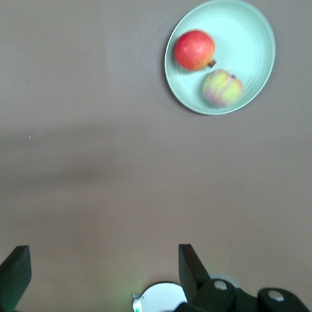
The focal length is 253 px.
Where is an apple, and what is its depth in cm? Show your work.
Pixel: (194, 50)
Endpoints: (180, 36), (207, 63)
Size in the image = √((207 − 180)² + (63 − 36)²) = 38 px
Actual size ≈ 7.4 cm
Distance from the camera = focal length × actual size ÷ size in the image = 253 × 7.4 ÷ 38 = 49.3 cm
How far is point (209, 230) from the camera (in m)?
0.648
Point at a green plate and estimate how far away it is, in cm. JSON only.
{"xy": [250, 39], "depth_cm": 51.7}
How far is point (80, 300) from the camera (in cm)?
73.1
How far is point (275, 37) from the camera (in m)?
0.518
